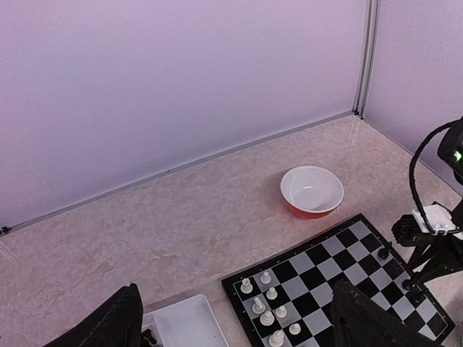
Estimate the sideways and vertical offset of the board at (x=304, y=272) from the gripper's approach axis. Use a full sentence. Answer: The alignment correction needed for the board at (x=304, y=272) in the end effector's frame is 4.4 inches right and 8.2 inches down.
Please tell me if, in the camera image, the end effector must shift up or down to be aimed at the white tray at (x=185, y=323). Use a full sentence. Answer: Aiming the end effector at the white tray requires, in the camera image, a move down.
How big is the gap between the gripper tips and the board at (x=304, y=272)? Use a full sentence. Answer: Right now, the board is 12.1 inches from the gripper tips.
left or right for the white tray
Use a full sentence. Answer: In the photo, the white tray is found to the left of the gripper.
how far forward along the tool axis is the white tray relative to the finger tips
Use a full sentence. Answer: The white tray lies ahead of the gripper tips, along the gripper axis, by 5.3 inches.
